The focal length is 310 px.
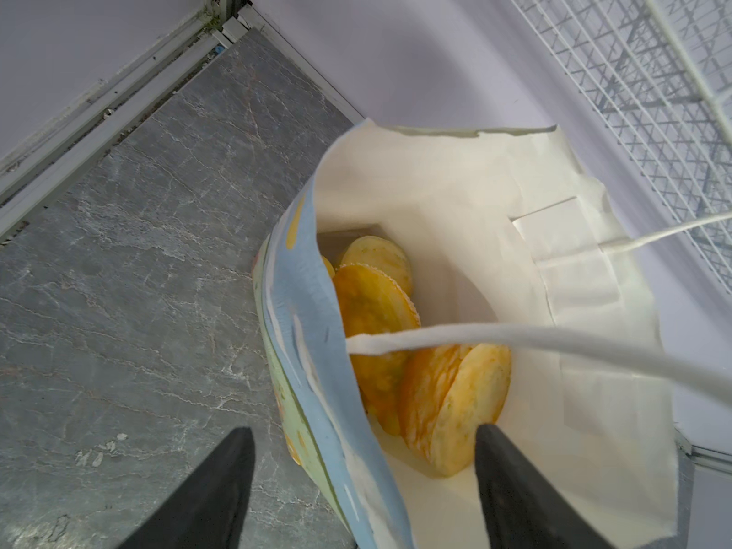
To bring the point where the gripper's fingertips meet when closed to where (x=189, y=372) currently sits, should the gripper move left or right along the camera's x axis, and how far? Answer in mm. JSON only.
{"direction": "left", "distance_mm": 167}

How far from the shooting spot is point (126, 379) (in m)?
0.273

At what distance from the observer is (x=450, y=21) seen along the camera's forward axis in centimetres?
29.8

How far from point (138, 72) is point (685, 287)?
69.7 cm

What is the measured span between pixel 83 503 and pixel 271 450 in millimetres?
152

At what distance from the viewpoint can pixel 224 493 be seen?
0.077 meters

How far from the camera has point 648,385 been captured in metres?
0.165

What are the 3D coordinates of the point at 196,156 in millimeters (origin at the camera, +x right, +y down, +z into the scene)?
(-180, -118, 323)

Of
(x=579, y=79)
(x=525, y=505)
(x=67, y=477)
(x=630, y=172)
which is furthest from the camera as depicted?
(x=630, y=172)

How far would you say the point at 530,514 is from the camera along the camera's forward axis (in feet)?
0.221

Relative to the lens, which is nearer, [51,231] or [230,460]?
[230,460]

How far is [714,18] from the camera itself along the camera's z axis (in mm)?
230

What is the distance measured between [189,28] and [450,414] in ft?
1.543

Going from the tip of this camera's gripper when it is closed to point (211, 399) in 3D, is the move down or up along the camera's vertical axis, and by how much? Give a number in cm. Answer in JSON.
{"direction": "down", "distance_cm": 6.4}

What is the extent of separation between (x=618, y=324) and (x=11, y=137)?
50.6cm

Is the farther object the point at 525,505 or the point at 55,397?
the point at 55,397

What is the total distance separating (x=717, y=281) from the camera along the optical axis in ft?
1.236

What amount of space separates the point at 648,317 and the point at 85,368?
16.05 inches

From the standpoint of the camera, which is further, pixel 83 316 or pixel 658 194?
pixel 658 194

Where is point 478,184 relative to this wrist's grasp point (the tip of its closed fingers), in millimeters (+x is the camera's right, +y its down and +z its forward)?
(71, -101, 93)

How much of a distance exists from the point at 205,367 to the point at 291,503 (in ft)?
0.520

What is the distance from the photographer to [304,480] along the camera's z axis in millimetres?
325

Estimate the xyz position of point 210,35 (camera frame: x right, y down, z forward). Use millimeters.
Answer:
(-186, -265, 359)

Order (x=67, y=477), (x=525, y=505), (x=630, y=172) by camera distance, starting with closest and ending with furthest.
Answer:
(x=525, y=505), (x=67, y=477), (x=630, y=172)

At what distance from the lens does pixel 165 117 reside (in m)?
0.315

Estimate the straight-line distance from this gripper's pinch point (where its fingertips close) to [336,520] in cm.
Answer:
31.1

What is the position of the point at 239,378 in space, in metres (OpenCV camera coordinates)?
(-0.128, 0.099, 0.312)
